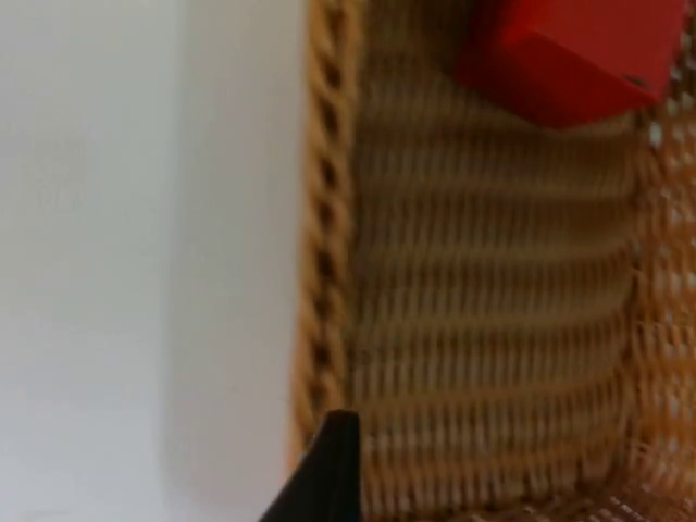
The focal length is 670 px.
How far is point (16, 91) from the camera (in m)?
0.206
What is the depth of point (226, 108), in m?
0.228
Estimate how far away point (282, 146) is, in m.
0.235
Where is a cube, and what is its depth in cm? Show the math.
Location: (571, 56)
Edges: (457, 63), (670, 63)
Apparent size = 670 - 457 = 213 px
Real size ≈ 6.7 cm
Distance from the camera = focal length × real size / apparent size = 670 × 6.7 / 213 = 21.1 cm
